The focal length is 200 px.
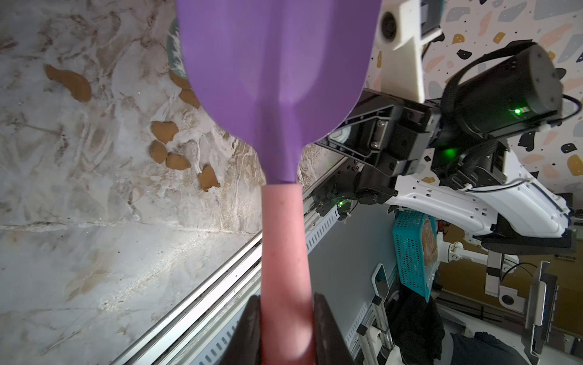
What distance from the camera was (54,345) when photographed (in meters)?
0.227

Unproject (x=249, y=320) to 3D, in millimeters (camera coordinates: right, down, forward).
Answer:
(-14, 45, 76)

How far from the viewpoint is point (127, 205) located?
0.263 meters

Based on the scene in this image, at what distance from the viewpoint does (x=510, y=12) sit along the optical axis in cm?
43.1

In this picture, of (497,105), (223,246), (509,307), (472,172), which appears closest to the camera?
(497,105)

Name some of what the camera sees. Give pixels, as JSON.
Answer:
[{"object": "handle", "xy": [284, 252]}]

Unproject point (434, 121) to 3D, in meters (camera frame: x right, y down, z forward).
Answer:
(0.134, -0.059, 0.187)

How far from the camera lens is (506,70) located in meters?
0.189

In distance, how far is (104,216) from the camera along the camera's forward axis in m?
0.249

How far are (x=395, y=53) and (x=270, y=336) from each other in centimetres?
23.0

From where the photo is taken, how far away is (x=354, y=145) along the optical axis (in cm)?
22.4

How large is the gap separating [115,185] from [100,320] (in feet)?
0.514

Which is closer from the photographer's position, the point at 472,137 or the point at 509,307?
the point at 472,137

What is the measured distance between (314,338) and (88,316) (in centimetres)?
31.3

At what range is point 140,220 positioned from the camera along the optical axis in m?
0.273

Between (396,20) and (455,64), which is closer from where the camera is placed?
(396,20)

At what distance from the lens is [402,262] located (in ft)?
2.746

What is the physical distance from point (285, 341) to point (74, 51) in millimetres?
339
